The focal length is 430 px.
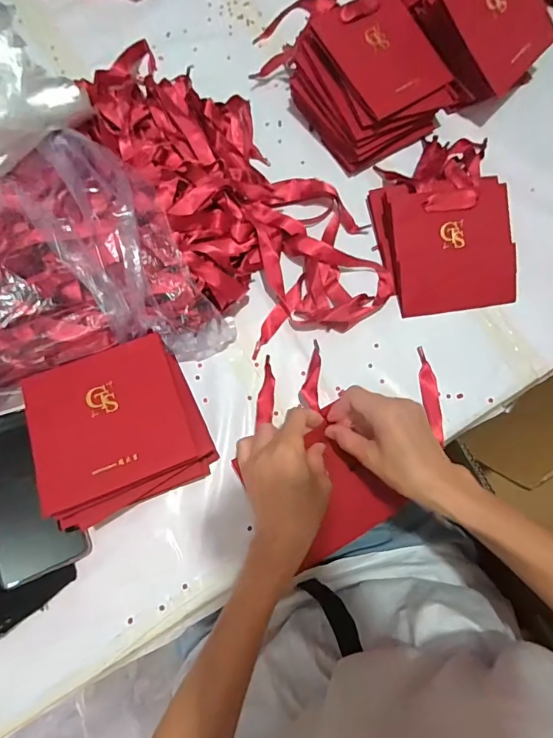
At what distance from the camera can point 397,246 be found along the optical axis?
19.54 inches

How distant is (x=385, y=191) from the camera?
518 millimetres

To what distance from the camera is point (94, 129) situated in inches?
21.18

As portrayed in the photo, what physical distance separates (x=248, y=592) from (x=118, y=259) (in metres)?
0.318

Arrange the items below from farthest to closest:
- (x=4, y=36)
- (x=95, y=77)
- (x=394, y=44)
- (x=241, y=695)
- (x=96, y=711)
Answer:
(x=96, y=711) > (x=95, y=77) > (x=394, y=44) > (x=4, y=36) > (x=241, y=695)

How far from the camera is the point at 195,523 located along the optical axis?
1.480 ft

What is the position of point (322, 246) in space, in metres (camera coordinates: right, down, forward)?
(0.054, -0.143, 0.500)

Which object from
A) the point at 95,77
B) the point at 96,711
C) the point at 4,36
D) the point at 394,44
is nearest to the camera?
the point at 4,36

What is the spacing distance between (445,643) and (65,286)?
1.606 feet

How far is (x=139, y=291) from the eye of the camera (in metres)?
0.422

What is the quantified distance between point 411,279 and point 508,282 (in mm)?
116

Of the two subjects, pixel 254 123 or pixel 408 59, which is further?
pixel 254 123

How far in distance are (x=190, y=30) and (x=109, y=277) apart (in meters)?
0.461

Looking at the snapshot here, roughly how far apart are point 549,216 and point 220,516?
0.552 meters

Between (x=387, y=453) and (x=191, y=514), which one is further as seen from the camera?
(x=191, y=514)

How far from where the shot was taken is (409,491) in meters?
0.362

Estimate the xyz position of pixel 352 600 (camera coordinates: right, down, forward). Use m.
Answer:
(0.088, 0.268, 0.493)

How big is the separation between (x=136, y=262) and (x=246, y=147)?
0.254m

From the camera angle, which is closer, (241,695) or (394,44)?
(241,695)

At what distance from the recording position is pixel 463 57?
0.523m

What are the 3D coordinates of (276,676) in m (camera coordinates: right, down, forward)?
(0.000, 0.307, 0.428)

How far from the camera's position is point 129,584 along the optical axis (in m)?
0.439

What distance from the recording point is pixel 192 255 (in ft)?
1.446
